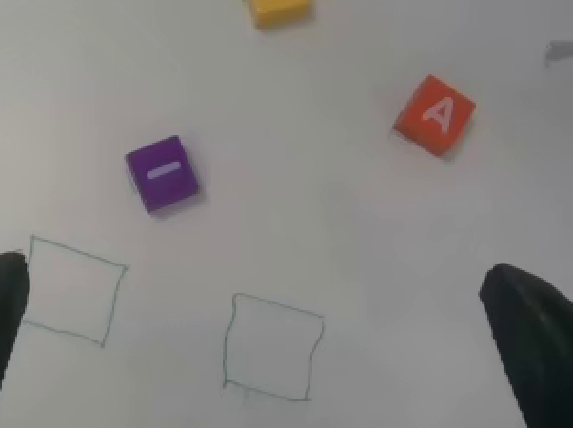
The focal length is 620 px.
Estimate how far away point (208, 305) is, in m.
0.329
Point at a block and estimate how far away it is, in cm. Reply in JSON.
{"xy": [433, 118], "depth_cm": 32.1}
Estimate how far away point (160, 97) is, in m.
0.331
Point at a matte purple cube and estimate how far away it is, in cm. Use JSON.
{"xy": [158, 164], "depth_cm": 31.4}
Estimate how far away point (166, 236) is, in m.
0.329
